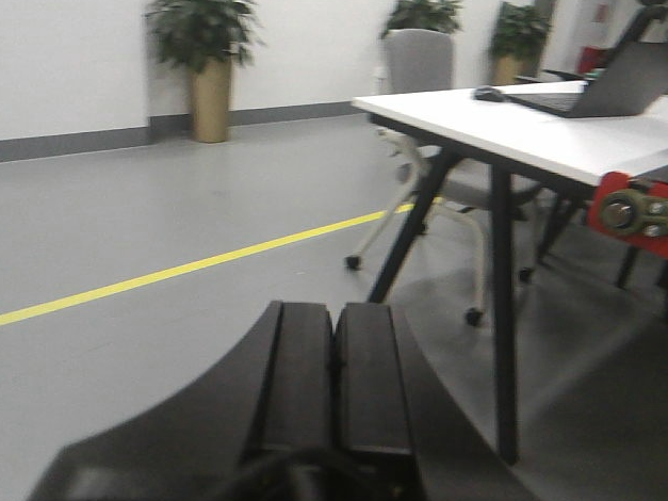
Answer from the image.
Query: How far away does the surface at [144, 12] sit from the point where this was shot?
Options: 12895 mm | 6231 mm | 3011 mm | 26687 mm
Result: 3011 mm
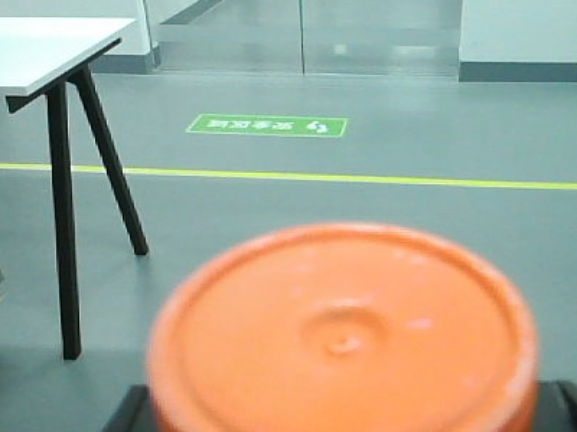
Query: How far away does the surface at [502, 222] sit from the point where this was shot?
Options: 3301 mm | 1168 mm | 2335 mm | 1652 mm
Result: 2335 mm
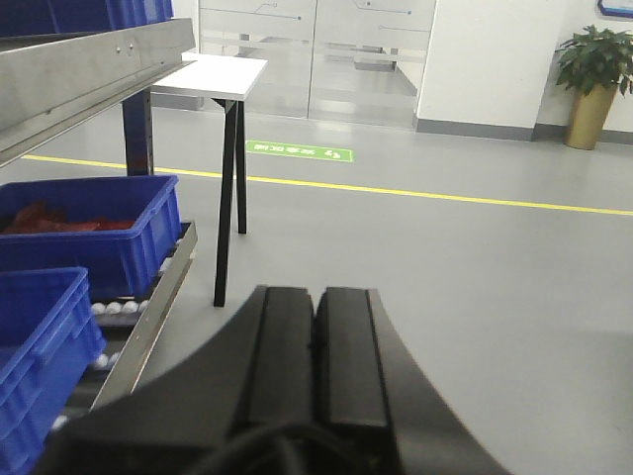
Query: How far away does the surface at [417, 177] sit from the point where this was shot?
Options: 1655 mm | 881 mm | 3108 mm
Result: 3108 mm
